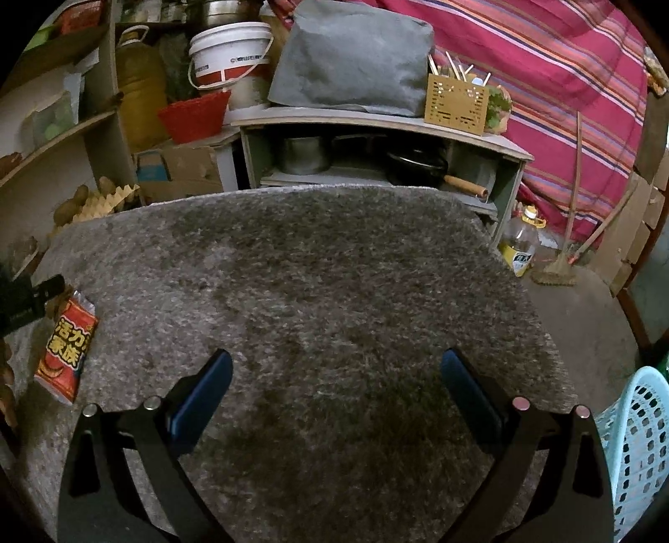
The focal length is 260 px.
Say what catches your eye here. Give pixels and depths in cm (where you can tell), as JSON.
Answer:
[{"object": "pale blue perforated basket", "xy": [639, 442]}, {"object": "oil bottle", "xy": [521, 242], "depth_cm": 77.8}, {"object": "broom", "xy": [556, 275], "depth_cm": 87.5}, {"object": "rug", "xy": [314, 272], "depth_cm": 21.1}]

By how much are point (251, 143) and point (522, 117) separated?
993 mm

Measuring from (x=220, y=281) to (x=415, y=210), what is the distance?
0.217 metres

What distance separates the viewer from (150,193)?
23.46 inches

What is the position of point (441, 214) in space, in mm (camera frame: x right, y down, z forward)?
(121, -68, 270)

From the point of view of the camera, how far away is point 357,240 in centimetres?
24.0

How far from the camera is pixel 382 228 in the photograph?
253mm

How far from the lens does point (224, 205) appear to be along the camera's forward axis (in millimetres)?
283

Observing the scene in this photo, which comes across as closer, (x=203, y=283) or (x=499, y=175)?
(x=203, y=283)

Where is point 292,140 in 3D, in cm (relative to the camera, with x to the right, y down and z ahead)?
(-12.3, -38.0, 65.5)

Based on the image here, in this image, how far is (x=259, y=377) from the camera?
145mm

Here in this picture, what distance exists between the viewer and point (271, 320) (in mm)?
177

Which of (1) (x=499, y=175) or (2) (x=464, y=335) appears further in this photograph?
(1) (x=499, y=175)

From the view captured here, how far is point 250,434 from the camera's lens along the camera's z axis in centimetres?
11.9

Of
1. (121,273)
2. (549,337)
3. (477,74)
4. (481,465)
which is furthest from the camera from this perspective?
(477,74)

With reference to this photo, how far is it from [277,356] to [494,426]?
0.130 metres

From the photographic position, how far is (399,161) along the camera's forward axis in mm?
594

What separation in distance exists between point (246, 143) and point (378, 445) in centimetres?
70.0
